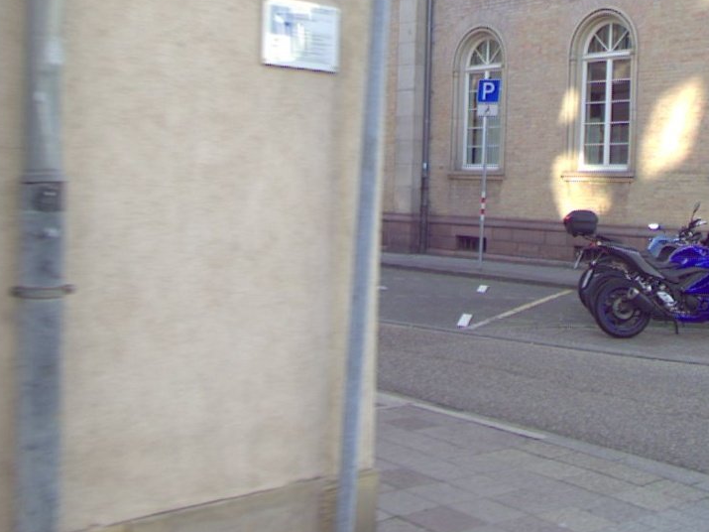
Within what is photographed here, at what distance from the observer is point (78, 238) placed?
2.80m

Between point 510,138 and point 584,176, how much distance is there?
6.37 feet

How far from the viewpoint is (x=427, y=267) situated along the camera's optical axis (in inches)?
708

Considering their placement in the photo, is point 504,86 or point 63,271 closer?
point 63,271

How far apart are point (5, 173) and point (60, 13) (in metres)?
0.44

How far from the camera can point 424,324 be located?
11.4m

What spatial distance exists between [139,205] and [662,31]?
14.9 metres

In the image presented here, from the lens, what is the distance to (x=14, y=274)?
8.78 ft

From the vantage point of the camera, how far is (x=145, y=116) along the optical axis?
2.92 m

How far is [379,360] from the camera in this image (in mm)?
8703

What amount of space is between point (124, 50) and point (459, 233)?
1741 cm

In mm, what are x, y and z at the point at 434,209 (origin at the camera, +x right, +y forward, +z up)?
(1700, 20642, 1148)

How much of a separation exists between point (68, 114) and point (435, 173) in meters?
18.0

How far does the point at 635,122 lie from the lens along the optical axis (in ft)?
54.7

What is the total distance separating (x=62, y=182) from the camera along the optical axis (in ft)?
8.88

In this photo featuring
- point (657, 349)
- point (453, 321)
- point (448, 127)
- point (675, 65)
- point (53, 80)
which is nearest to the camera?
point (53, 80)

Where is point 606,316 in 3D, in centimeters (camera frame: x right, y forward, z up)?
(265, 1032, -50)

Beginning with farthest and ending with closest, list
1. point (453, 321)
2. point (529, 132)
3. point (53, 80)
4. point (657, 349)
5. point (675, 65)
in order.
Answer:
point (529, 132) > point (675, 65) > point (453, 321) > point (657, 349) > point (53, 80)

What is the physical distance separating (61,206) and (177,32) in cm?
63

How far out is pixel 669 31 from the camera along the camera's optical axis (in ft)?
52.9

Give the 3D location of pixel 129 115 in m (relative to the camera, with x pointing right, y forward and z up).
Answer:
(-0.66, 2.89, 0.43)

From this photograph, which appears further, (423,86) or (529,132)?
(423,86)

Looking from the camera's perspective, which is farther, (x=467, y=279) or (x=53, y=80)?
(x=467, y=279)
